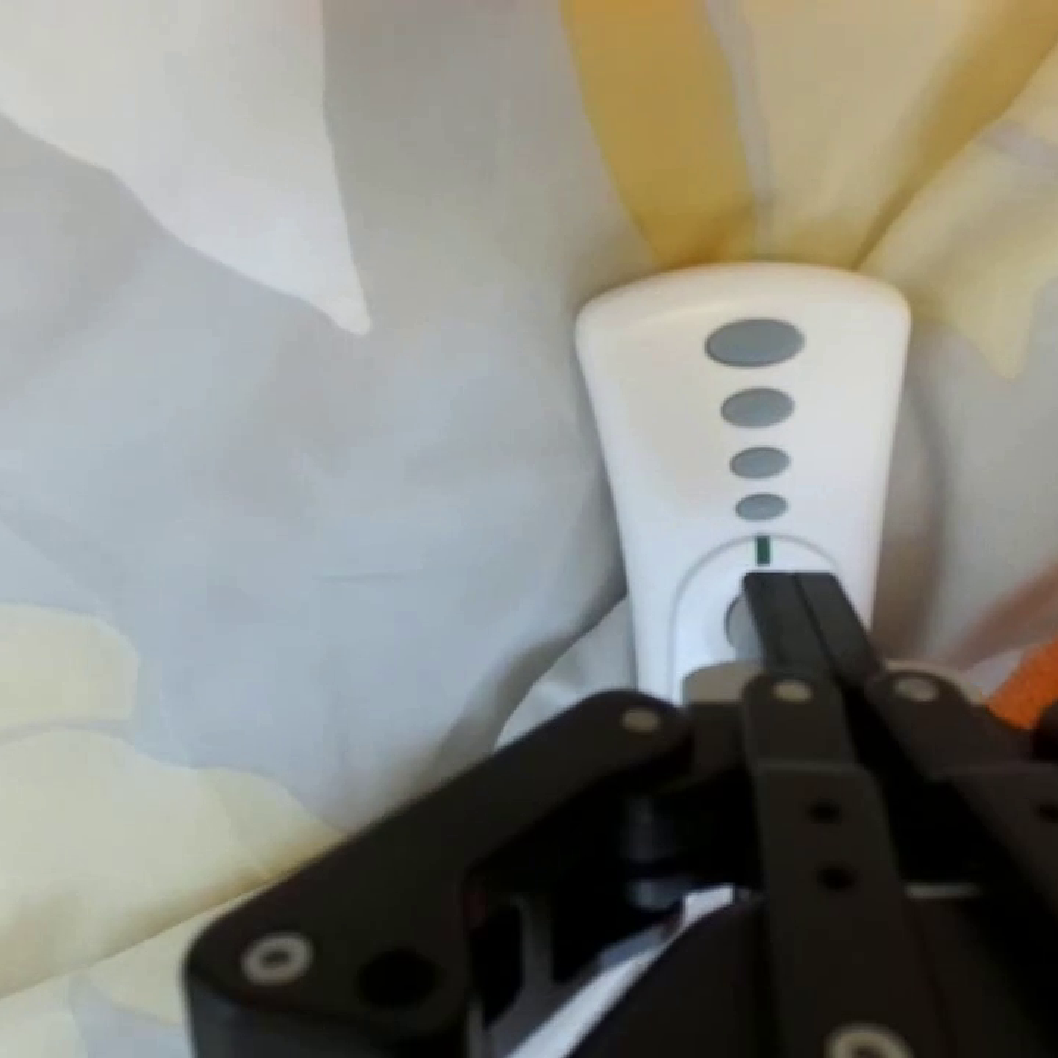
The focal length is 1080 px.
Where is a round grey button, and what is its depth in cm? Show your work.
Position in the image: (754, 343)
Edge pixels: (706, 343), (803, 343)
Span in pixels = 803 - 706 = 97 px
True span ≈ 1.6 cm
Depth = focal length * true span / span in pixels = 1080 * 1.6 / 97 = 17.8 cm
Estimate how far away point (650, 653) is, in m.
0.209
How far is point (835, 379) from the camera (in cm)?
18.1
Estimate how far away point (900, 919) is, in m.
0.083
